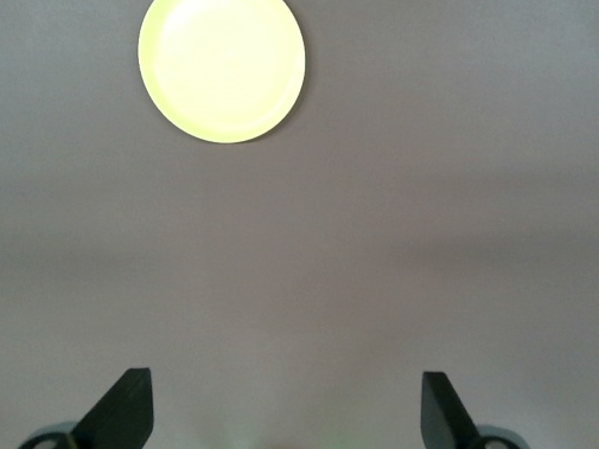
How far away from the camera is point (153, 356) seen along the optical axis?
2.136ft

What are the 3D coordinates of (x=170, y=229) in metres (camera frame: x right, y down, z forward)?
(-0.164, 0.006, 0.593)

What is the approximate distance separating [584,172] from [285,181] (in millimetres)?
378

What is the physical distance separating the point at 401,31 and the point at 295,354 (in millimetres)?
442

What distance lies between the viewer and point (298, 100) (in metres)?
0.540

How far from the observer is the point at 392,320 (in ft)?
2.060

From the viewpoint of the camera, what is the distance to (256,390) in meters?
0.666

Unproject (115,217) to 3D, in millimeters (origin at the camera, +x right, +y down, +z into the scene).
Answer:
(-231, -9, 589)

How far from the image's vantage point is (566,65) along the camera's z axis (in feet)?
1.709

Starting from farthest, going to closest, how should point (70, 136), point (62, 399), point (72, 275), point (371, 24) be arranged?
1. point (62, 399)
2. point (72, 275)
3. point (70, 136)
4. point (371, 24)

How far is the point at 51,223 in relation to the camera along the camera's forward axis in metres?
0.593

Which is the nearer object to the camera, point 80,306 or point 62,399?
point 80,306

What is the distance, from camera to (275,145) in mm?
557

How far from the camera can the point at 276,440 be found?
2.272 feet

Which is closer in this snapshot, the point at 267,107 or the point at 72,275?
the point at 267,107

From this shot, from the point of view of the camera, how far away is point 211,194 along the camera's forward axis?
1.897ft

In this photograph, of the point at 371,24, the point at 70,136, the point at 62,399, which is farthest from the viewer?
the point at 62,399

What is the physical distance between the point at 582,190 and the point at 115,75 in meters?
0.591

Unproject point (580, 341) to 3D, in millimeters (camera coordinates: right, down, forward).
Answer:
(402, 168, 635)

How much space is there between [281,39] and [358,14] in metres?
0.091

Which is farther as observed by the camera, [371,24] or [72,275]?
[72,275]

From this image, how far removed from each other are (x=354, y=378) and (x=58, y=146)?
49.4 cm

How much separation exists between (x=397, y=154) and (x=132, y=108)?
32.2 cm
